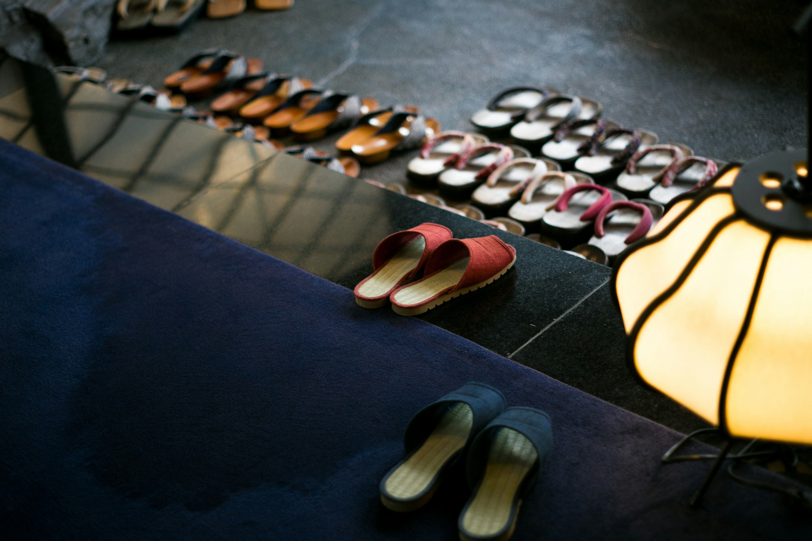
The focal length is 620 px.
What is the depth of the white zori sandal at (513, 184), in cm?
224.8
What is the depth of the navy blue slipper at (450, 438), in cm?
114.7
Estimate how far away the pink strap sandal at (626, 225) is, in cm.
192.5
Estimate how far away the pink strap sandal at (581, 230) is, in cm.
199.6
